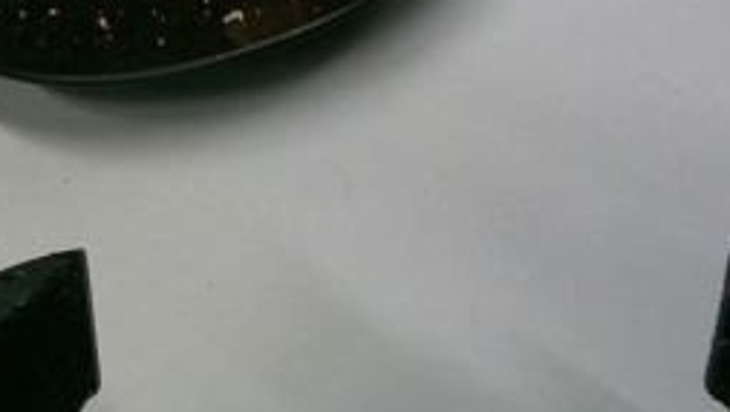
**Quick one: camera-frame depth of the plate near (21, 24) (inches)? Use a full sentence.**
The plate near (21, 24) is at a depth of 7.8 in.

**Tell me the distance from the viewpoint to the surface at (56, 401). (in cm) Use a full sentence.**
From the viewpoint of this photo, the surface at (56, 401) is 7.7 cm away.

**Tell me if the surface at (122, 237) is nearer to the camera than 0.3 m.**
yep

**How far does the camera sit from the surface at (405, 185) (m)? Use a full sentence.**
The distance from the camera to the surface at (405, 185) is 0.163 m.

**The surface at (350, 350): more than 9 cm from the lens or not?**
yep

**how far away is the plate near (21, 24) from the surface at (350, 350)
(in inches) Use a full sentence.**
The plate near (21, 24) lies at a distance from the surface at (350, 350) of about 6.0 in.

